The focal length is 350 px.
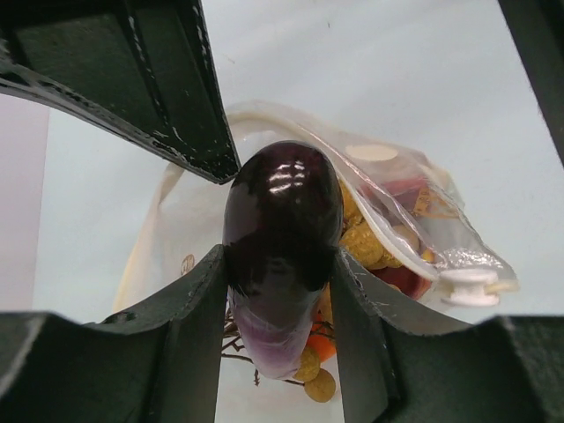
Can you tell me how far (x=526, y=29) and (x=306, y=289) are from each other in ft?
1.155

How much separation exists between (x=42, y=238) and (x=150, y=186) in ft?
0.742

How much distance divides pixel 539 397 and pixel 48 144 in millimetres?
728

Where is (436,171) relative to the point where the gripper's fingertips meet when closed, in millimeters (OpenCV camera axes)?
(144, -52, 167)

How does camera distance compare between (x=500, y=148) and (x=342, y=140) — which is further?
(x=342, y=140)

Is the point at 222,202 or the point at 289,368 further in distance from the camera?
the point at 222,202

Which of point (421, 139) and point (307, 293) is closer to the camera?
point (307, 293)

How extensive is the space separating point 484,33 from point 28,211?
66.4cm

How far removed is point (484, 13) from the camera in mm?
336

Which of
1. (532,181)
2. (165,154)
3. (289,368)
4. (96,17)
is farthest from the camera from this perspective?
(532,181)

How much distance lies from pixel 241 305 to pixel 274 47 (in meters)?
0.385

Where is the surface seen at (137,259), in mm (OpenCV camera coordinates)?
(-186, 66, 445)

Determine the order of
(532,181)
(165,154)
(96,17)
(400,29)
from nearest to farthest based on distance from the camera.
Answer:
(96,17)
(165,154)
(532,181)
(400,29)

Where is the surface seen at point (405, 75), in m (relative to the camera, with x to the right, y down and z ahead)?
(0.128, -0.137, 0.354)

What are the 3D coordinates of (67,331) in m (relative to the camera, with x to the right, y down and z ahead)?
(-0.025, 0.015, 0.040)

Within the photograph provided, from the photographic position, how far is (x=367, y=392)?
82 millimetres

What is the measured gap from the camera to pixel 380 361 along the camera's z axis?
2.79 inches

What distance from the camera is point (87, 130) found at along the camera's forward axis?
0.565 metres

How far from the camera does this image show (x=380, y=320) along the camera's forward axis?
74 mm

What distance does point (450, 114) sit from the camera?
325 mm

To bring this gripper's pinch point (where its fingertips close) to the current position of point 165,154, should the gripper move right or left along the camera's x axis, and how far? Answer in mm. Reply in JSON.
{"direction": "left", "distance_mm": 42}

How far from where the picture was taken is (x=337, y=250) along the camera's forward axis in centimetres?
13.6

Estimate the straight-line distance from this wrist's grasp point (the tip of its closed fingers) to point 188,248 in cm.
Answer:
29.0

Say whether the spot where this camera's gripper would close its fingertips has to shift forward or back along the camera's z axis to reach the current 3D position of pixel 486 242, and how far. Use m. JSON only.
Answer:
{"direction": "forward", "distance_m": 0.137}

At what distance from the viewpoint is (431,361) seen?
49mm

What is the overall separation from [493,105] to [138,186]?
0.432 m

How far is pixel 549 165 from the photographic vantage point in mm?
282
